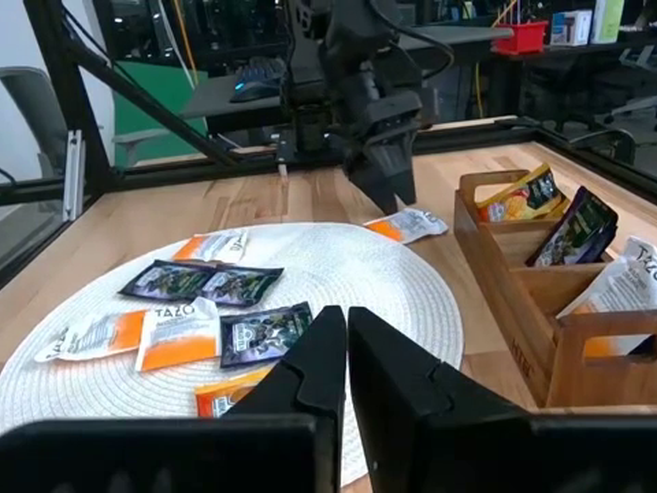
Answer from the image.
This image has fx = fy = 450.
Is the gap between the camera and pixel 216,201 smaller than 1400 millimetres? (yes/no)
Yes
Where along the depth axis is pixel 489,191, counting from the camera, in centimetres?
45.8 centimetres.
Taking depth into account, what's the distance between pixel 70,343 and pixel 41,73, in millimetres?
Around 1929 millimetres, point to point.
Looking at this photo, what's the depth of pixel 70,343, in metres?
0.367 metres.
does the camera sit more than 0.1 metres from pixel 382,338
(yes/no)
No
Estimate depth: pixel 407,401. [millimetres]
63 millimetres, roughly.
